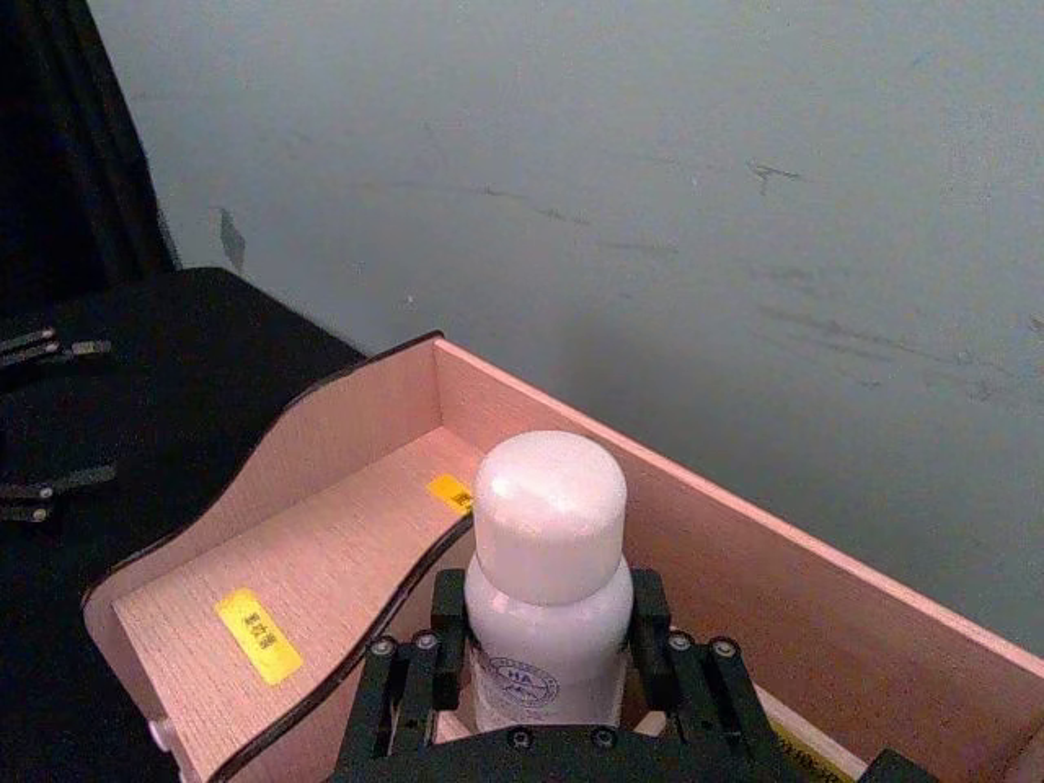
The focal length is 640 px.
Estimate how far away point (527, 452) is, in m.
0.141
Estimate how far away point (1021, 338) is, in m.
0.224
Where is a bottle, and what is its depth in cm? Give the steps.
Pixel: (548, 596)
Edges: (466, 583), (629, 575)
Size in the image = sqrt((629 - 466)**2 + (583 - 575)**2) = 163 px
Real size ~ 3.7 cm
Depth = focal length * real size / size in the image = 640 * 3.7 / 163 = 14.5 cm
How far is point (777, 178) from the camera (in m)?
0.262
